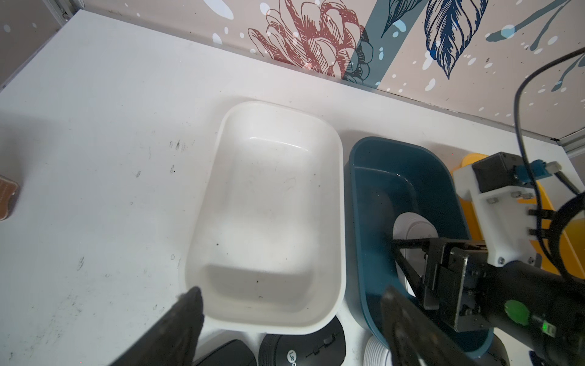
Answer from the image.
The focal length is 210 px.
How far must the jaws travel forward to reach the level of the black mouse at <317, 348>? 5.4 centimetres
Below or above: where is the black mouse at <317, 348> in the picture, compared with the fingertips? below
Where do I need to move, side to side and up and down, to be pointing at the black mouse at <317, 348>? right by 2.8 centimetres, down by 15.7 centimetres
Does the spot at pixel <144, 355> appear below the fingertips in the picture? yes
